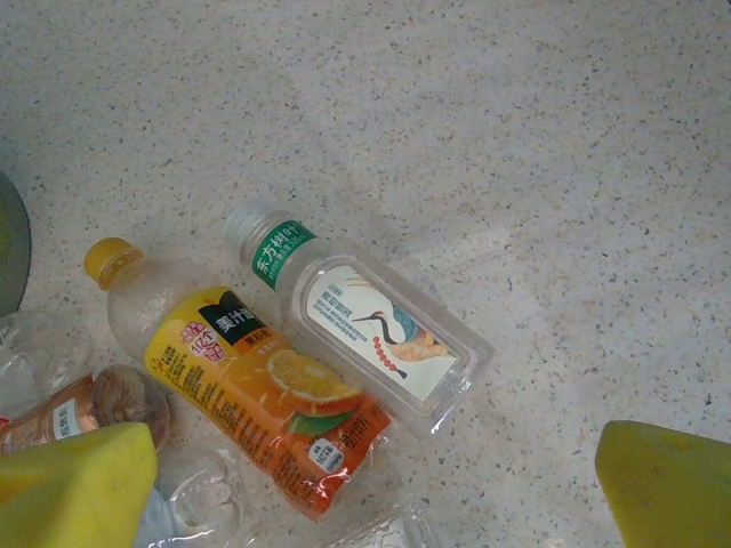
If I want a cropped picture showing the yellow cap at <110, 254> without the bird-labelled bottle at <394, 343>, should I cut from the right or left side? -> right
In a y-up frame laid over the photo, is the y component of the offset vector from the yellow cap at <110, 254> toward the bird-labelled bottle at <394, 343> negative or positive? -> negative
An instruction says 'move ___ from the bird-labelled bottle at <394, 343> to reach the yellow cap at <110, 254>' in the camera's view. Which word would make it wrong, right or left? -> right
